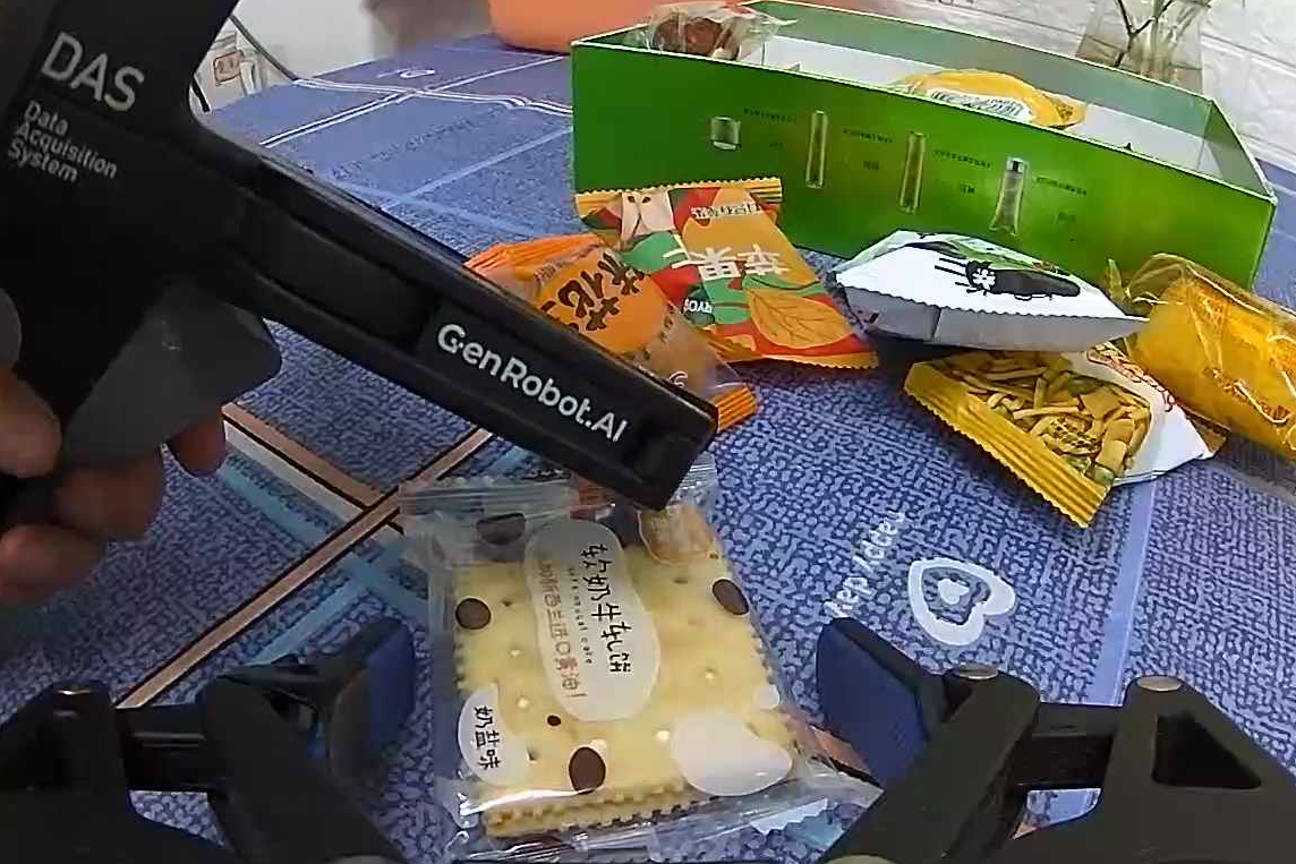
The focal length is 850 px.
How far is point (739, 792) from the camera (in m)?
0.131
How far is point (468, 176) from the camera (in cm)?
39.4
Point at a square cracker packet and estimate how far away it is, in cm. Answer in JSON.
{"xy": [605, 683], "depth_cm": 14.3}
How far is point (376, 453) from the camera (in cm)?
21.7
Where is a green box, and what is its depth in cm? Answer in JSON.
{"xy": [863, 157], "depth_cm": 28.6}
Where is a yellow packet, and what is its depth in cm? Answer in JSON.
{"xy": [1235, 357], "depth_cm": 19.2}
